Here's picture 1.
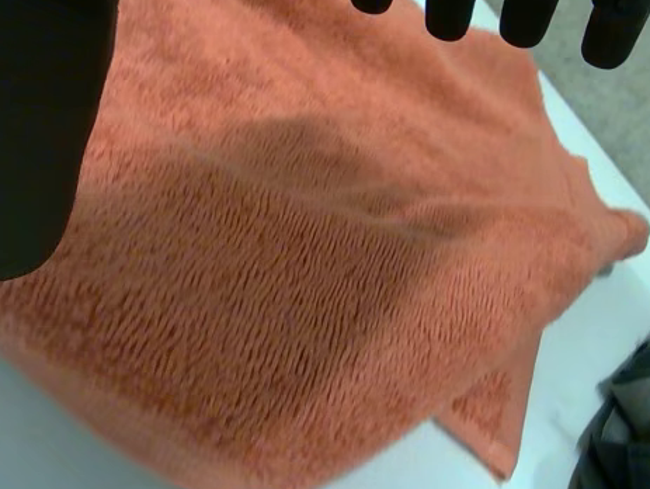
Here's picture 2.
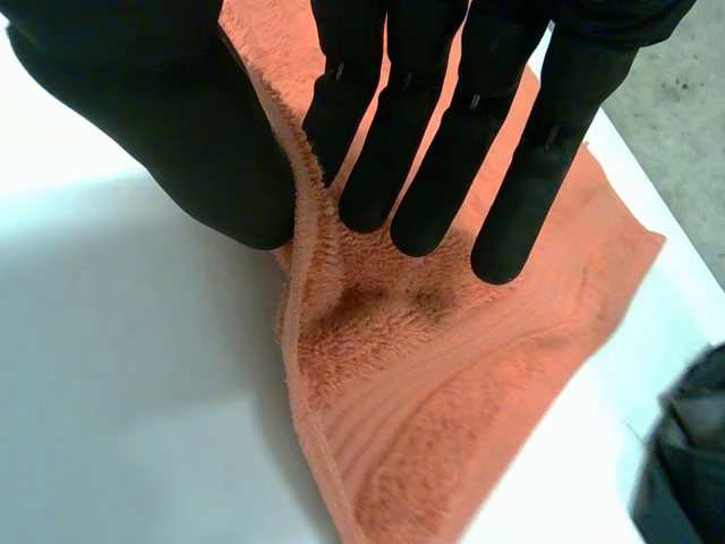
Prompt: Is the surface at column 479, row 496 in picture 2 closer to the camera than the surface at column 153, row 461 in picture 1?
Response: Nope.

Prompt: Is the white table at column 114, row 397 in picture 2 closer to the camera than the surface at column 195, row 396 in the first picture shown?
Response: Yep.

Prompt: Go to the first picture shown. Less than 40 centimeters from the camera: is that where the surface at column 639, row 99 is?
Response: Nope.

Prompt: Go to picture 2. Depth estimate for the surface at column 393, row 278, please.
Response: Approximately 17.5 centimeters.

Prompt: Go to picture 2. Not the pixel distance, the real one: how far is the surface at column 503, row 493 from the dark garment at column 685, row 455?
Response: Approximately 11.6 centimeters.

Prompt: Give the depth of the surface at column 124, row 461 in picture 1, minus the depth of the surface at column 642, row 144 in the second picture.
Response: -40.6 centimeters.

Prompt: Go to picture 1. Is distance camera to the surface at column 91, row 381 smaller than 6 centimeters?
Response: Nope.

